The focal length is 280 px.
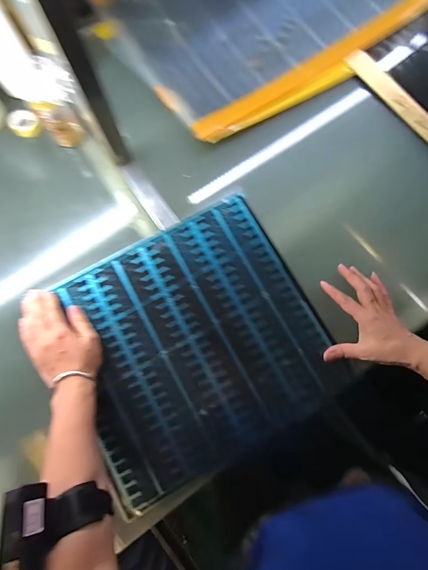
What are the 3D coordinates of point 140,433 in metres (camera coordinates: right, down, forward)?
(-0.105, 0.213, 0.405)

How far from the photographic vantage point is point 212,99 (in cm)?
50.8

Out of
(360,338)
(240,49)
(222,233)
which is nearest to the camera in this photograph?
(360,338)

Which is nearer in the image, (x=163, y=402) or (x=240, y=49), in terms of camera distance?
(x=163, y=402)

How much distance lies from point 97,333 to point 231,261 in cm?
23.2

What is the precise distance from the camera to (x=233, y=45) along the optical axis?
1.736ft

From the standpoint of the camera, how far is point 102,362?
0.416 metres

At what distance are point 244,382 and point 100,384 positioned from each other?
0.213m

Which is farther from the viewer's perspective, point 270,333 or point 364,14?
point 364,14

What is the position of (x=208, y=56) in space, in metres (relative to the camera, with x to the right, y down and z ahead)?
(-0.011, -0.425, 0.525)

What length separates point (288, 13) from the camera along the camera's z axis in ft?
1.811

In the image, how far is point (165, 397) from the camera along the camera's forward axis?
1.374 feet

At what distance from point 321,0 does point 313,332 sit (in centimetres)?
65.3

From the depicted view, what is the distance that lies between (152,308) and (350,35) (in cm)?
63.0

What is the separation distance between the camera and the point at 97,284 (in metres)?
0.445

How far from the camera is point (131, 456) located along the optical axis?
1.318 feet

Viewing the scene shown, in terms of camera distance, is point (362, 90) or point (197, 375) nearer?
point (197, 375)

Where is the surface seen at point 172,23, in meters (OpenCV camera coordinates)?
(-0.080, -0.506, 0.546)

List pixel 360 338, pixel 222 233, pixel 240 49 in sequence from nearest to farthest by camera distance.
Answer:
1. pixel 360 338
2. pixel 222 233
3. pixel 240 49

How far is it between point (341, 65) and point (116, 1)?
1.458 feet

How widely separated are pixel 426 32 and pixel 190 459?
1145 mm

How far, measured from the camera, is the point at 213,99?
0.508m

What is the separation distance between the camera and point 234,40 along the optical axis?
531 millimetres
